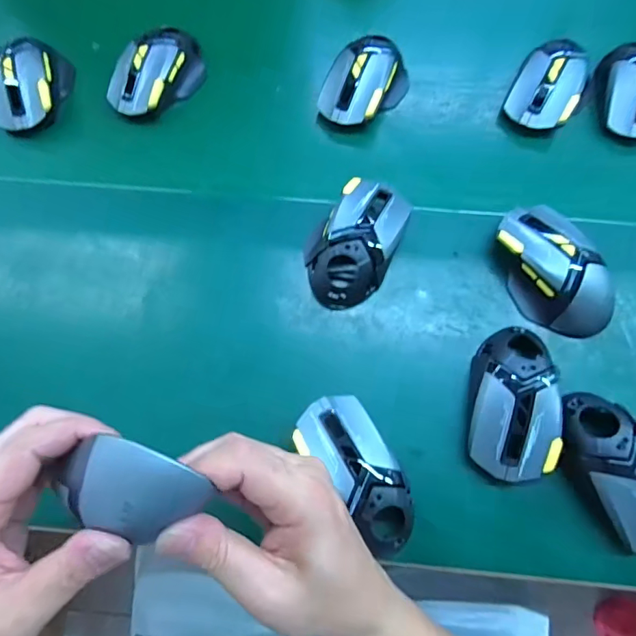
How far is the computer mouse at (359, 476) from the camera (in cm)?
34.0
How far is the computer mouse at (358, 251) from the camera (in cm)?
39.4
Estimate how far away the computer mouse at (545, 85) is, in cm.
44.9
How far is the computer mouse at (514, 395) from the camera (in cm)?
35.3
